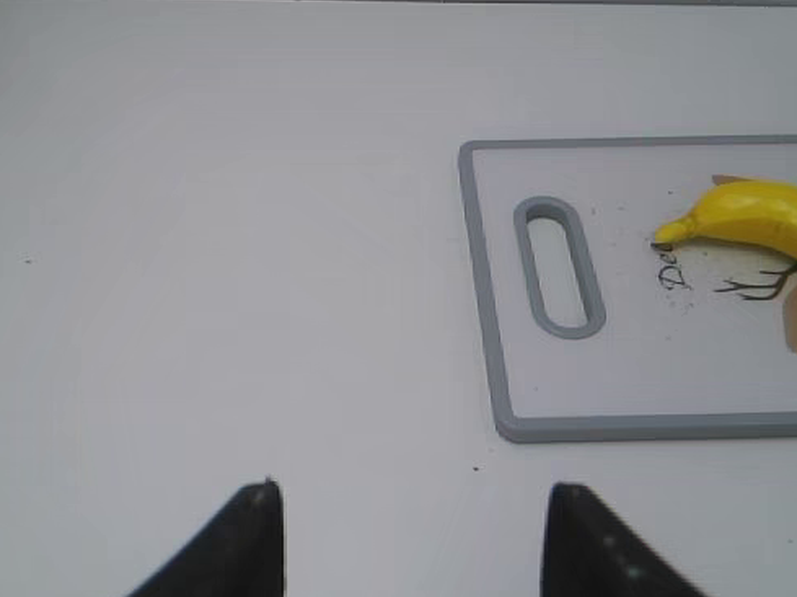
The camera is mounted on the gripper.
sideways move needed to align with the cutting board near [501, 340]?
5.0 centimeters right
sideways move needed to align with the slot handle near [558, 265]?
8.8 centimeters right
How far in front of the tool tip does the slot handle near [558, 265] sit along the gripper's pointing direction, ignoring sideways offset?
34.9 centimeters
Teleop check — nudging the hand 50 centimeters forward, would it still be short of the cutting board near [501, 340]?
no
